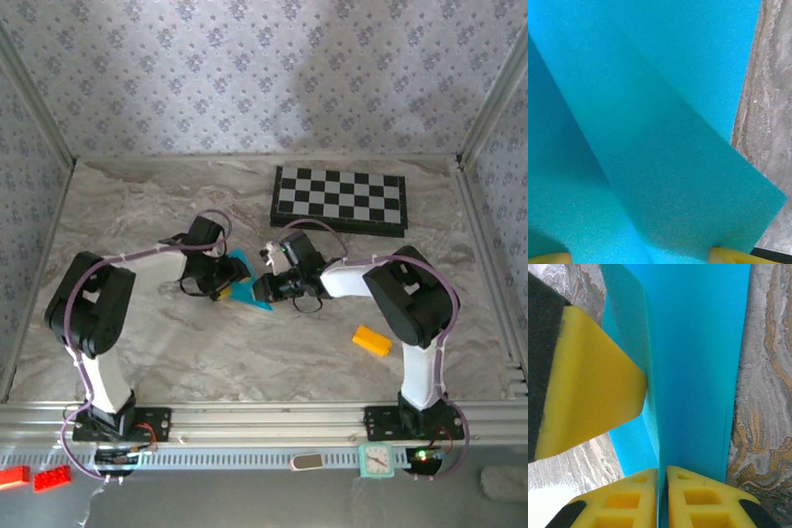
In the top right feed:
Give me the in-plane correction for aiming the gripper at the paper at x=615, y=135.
left 0.6 centimetres and up 4.6 centimetres
